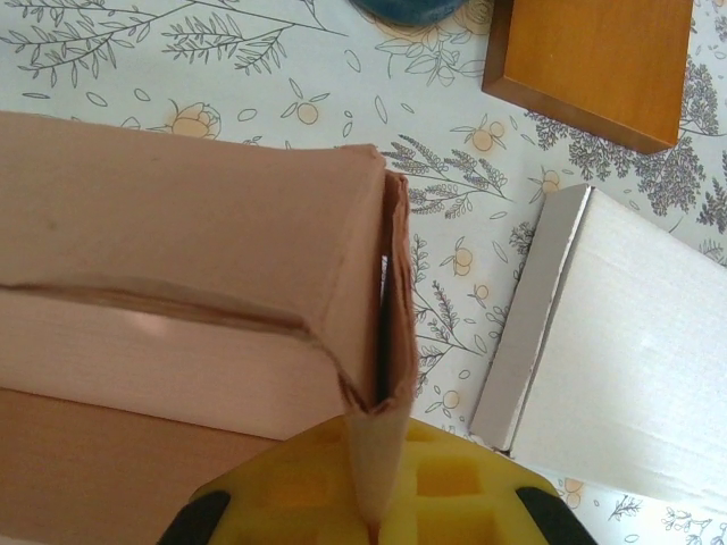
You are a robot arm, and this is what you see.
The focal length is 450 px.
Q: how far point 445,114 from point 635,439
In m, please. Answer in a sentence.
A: Point 445,114 and point 635,439 sit about 0.187 metres from each other.
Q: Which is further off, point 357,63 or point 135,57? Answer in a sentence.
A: Between point 357,63 and point 135,57, the more distant from the lens is point 357,63.
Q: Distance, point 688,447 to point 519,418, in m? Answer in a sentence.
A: A string stretched from point 688,447 to point 519,418 would measure 0.115 metres.
